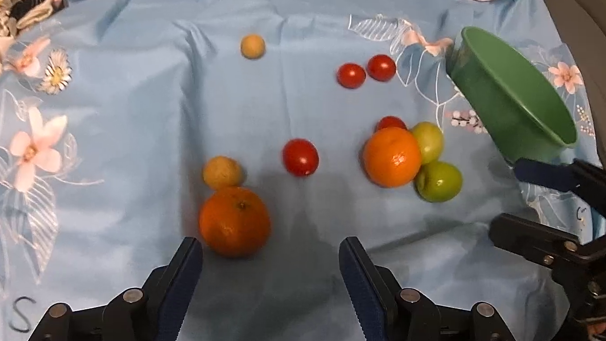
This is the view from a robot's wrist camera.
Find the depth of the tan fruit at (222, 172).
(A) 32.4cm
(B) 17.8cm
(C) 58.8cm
B
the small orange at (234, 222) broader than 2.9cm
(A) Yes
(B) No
A
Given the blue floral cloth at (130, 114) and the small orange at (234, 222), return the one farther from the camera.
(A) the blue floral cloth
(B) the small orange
A
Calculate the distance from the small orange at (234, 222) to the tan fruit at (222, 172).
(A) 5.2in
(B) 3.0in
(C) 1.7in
C
